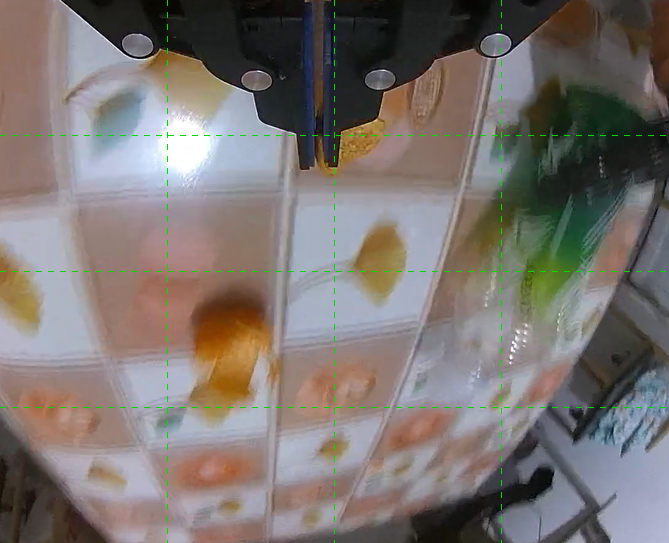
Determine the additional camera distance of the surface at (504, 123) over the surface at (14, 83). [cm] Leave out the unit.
9.3
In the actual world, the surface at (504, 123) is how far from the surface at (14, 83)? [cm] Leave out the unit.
24.3
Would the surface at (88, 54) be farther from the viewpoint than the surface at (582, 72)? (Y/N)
N
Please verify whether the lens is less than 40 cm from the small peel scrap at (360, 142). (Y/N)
Y
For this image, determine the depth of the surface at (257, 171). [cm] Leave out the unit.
15.6
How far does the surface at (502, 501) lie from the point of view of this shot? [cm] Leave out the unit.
103.1
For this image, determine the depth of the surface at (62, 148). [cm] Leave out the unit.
11.8
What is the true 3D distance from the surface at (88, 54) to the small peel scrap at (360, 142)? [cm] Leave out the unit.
12.4
